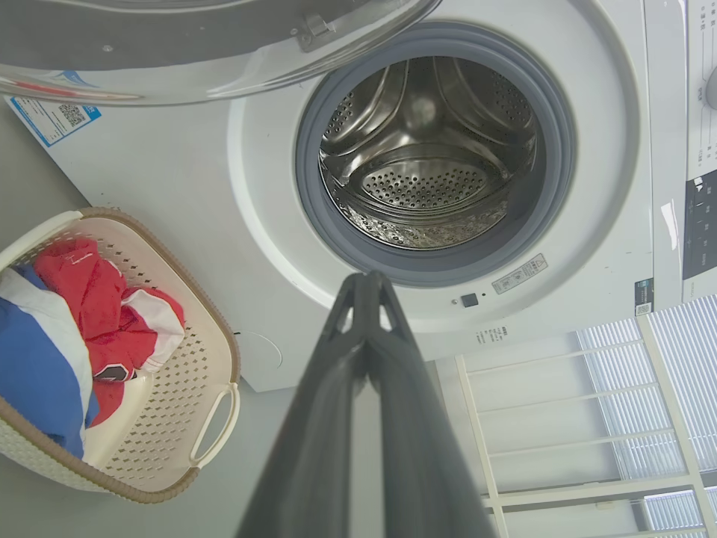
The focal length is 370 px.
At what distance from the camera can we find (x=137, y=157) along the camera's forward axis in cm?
48.0

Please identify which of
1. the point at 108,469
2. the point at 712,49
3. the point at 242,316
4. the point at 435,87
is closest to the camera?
the point at 712,49

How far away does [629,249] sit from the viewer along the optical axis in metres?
0.453

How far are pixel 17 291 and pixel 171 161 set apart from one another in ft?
0.704

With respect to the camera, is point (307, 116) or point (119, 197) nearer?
point (307, 116)

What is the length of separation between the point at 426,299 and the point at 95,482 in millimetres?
441

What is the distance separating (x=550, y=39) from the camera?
1.147 ft

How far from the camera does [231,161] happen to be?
46.3 centimetres

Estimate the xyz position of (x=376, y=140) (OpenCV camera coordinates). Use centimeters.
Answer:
(3.8, -29.3, 82.4)

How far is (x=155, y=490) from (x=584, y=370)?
78.30 inches

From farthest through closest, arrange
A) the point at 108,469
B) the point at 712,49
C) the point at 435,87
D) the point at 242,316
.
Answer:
the point at 435,87 → the point at 242,316 → the point at 108,469 → the point at 712,49

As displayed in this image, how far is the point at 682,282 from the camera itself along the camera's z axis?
481 millimetres

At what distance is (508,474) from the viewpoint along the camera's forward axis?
1872 mm

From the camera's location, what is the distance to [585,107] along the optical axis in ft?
1.236

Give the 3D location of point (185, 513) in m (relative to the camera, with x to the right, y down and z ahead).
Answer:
(-0.268, 0.379, 0.580)

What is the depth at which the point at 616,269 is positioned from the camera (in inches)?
18.57

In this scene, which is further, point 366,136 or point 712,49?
point 366,136

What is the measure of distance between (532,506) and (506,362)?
2.307ft

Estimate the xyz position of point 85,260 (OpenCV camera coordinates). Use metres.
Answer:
(-0.306, -0.010, 0.422)

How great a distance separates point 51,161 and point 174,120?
0.233 meters

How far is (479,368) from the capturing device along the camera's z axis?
203.1cm

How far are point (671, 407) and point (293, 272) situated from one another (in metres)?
1.905

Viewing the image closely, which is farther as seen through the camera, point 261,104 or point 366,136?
point 366,136
